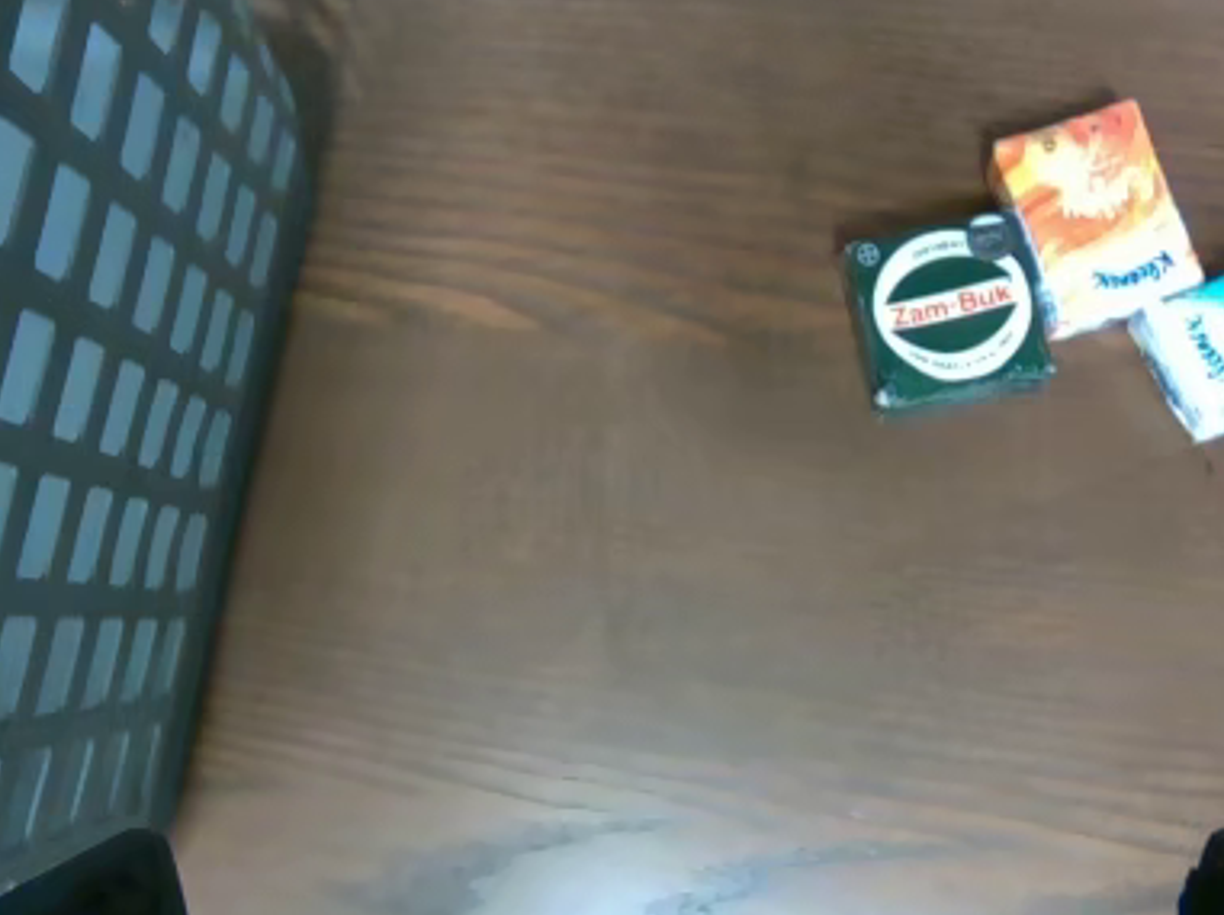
How wide do my fingers need to spread to hold the orange packet at (1084, 187)?
A: 3.1 cm
B: 8.3 cm
C: 5.1 cm
D: 1.9 cm
C

Figure out the length of the orange packet at (1084, 187).
A: 10.7 cm
B: 3.3 cm
C: 4.9 cm
D: 7.2 cm
D

Depth to the orange packet at (1084, 187), please.
A: 56.1 cm
B: 24.5 cm
C: 37.1 cm
D: 84.8 cm
C

